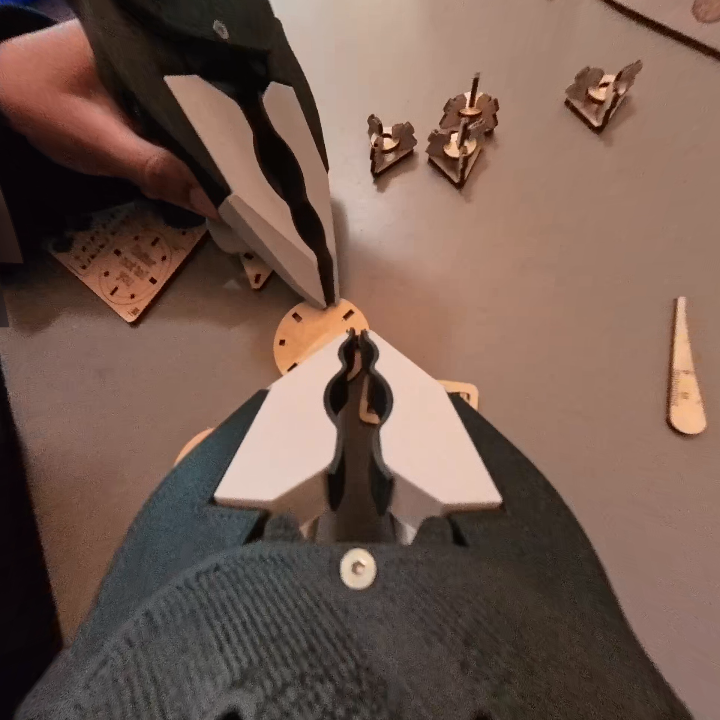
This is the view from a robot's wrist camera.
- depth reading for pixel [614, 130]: 0.163 metres.
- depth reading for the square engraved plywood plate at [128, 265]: 0.197 metres.
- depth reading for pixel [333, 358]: 0.110 metres.
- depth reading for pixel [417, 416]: 0.086 metres.
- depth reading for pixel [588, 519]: 0.122 metres.
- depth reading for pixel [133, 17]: 0.101 metres.
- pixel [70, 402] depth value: 0.181 metres.
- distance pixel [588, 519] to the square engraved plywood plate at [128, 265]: 0.283 metres.
